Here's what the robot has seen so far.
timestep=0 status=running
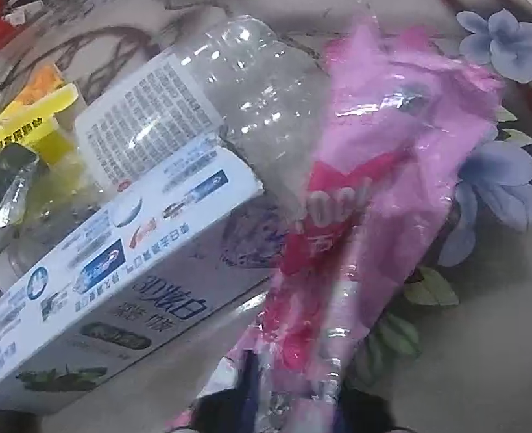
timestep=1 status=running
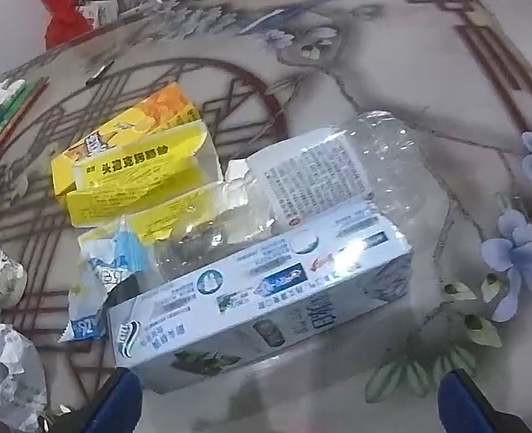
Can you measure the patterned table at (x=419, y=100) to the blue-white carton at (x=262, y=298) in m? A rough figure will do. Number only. 0.22
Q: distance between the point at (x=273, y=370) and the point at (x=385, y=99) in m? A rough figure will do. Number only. 0.23
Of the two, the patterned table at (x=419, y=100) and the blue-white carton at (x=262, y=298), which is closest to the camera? blue-white carton
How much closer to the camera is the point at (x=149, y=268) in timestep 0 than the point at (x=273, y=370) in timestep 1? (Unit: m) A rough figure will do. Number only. 0.09
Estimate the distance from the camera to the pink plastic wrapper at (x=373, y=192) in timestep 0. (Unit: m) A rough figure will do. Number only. 0.10
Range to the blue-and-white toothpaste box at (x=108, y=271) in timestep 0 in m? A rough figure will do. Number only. 0.12
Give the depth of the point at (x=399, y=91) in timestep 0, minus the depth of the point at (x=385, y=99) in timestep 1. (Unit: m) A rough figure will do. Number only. -0.20
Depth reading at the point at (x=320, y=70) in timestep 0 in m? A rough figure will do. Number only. 0.20
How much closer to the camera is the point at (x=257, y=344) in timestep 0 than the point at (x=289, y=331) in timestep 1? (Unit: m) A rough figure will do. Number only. 0.08
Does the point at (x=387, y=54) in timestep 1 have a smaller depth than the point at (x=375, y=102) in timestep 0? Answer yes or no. No.
